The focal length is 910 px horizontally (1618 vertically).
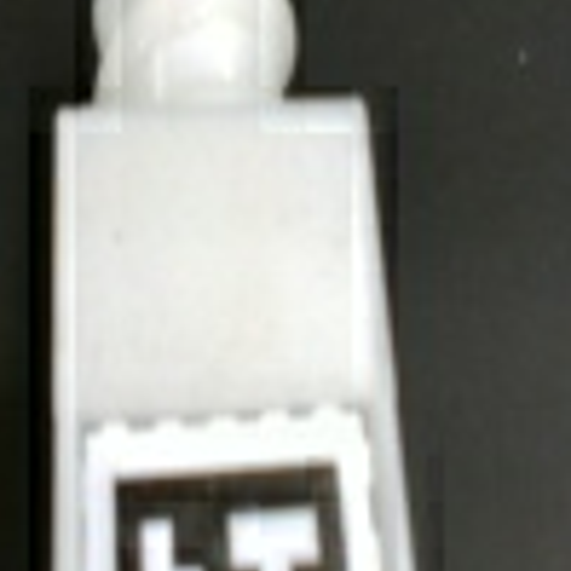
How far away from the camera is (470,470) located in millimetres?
117

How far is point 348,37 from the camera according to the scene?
13.2 cm

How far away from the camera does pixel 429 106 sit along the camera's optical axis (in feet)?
0.43

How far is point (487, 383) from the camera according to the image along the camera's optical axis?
12.1 centimetres

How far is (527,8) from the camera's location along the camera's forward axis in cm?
13.9

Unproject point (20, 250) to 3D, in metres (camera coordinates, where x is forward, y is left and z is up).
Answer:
(0.113, 0.034, 0.002)

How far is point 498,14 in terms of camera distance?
13.8 cm

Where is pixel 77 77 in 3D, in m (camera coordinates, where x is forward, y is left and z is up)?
(0.122, 0.028, 0.016)

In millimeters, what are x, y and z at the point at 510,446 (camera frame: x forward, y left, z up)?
(119, -28, -11)

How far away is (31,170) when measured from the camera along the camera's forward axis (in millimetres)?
117

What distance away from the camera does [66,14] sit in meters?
0.12

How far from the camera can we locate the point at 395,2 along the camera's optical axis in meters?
0.14
